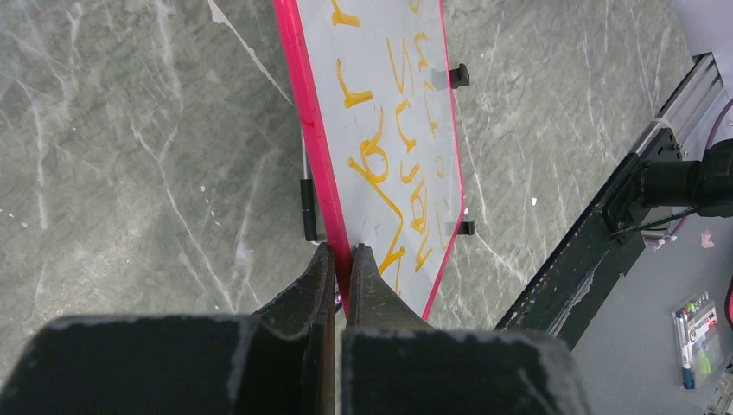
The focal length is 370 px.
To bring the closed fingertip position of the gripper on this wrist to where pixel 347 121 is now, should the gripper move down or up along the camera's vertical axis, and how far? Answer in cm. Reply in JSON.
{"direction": "up", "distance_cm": 5.2}

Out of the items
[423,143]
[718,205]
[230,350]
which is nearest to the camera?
[230,350]

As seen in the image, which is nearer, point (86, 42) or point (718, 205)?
point (86, 42)

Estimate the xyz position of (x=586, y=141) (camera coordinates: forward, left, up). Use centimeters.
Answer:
(49.2, -29.4, 9.1)

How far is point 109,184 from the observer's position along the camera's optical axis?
0.262 metres

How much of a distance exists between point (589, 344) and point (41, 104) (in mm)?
639

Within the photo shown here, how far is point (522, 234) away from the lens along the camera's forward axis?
1.461 feet

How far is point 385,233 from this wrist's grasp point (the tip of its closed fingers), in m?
0.031

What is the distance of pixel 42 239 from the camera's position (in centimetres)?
24.7

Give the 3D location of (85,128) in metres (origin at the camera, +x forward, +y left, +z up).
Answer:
(0.255, 0.194, 0.056)

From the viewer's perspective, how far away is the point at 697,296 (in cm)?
62.8

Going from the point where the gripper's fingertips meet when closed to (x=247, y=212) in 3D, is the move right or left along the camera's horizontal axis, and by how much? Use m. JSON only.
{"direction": "left", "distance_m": 0.090}

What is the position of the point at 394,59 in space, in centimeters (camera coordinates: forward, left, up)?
(19.9, -1.6, 8.0)

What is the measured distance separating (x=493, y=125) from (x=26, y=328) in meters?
0.444

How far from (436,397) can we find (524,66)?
48.0cm

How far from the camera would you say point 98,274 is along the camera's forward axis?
0.860ft

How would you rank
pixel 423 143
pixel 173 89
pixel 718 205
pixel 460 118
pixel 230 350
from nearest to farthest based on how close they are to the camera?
pixel 230 350 → pixel 423 143 → pixel 173 89 → pixel 460 118 → pixel 718 205

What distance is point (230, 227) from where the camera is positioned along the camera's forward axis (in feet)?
0.983

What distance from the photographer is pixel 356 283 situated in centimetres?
10.3

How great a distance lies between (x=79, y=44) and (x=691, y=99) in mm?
813

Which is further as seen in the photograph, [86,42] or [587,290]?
[587,290]

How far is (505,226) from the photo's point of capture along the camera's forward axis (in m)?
0.432

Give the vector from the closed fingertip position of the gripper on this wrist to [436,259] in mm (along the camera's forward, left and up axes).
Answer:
(105, -55, -17)

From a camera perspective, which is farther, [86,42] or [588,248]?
[588,248]

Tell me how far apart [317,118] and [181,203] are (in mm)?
204

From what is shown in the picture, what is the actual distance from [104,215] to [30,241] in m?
0.044

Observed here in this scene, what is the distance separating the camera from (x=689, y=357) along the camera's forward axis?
2.002 feet
